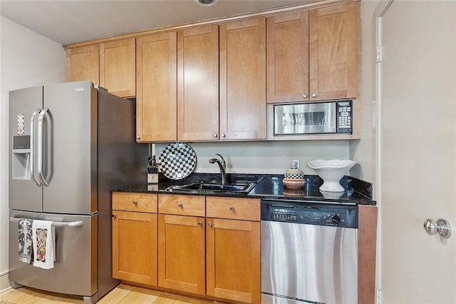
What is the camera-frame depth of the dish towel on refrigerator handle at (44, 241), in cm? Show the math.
Edge pixels: (43, 220), (43, 268)
True span across the line of sight: about 38.4 cm
Span in the image = 268 - 220 = 48 px
Focal length: about 230 px
Distance from the camera = focal length * true span / span in the image = 230 * 38.4 / 48 = 184.0 cm
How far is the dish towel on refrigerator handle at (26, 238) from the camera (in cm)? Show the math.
Edge pixels: (25, 218), (25, 263)
True span across the line of sight: about 36.7 cm
Span in the image = 263 - 218 = 45 px
Distance from the camera = focal length * true span / span in the image = 230 * 36.7 / 45 = 187.6 cm
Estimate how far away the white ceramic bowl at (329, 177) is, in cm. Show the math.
Edge pixels: (307, 163), (356, 162)
True span across the line of sight: about 37.5 cm
Span in the image = sqrt((356 - 307)^2 + (163 - 162)^2) = 49 px
Distance from the camera = focal length * true span / span in the image = 230 * 37.5 / 49 = 176.0 cm
